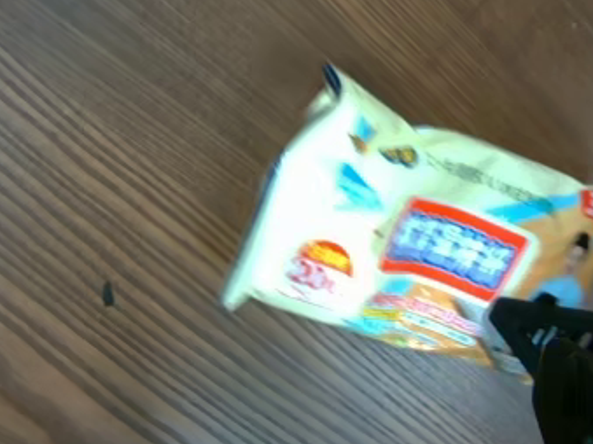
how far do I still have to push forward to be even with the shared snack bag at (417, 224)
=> 7.3 inches
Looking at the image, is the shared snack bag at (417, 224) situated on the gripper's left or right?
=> right
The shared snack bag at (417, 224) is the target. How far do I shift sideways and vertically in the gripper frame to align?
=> 3.4 inches right, 3.3 inches down
